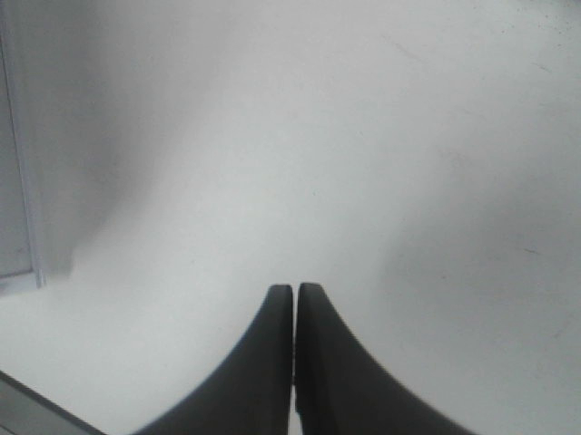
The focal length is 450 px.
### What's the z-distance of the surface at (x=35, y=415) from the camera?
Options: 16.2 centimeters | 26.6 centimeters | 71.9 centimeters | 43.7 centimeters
26.6 centimeters

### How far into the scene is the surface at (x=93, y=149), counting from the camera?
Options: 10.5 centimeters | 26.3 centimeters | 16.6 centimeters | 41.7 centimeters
26.3 centimeters

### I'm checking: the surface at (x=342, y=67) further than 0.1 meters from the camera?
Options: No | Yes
Yes

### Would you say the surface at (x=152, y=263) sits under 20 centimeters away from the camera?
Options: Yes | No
No

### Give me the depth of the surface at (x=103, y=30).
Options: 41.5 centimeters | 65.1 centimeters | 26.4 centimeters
26.4 centimeters

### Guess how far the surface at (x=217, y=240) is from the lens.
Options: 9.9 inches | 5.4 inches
9.9 inches

